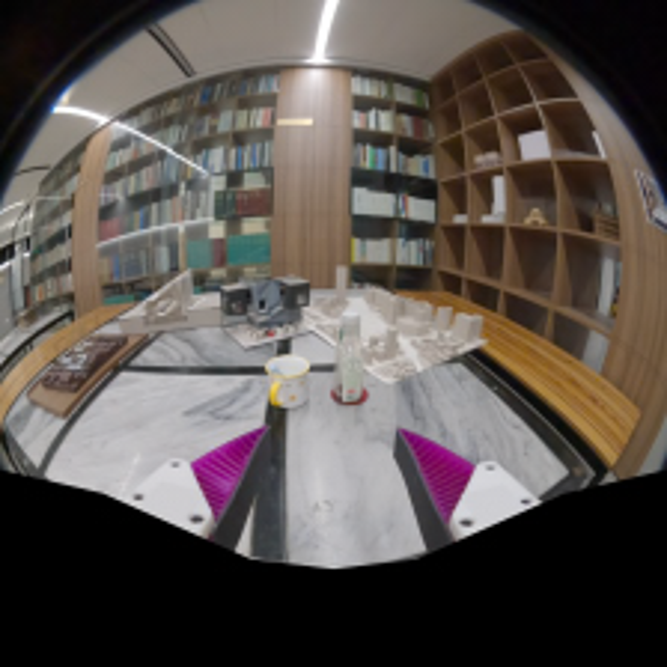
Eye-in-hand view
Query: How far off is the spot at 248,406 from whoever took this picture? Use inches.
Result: 22.3 inches
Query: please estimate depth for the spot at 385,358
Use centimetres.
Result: 80.7 centimetres
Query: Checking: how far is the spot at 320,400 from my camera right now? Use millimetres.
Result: 600 millimetres
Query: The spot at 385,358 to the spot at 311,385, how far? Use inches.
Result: 10.7 inches
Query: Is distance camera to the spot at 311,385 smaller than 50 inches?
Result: yep
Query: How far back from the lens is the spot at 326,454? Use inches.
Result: 17.3 inches
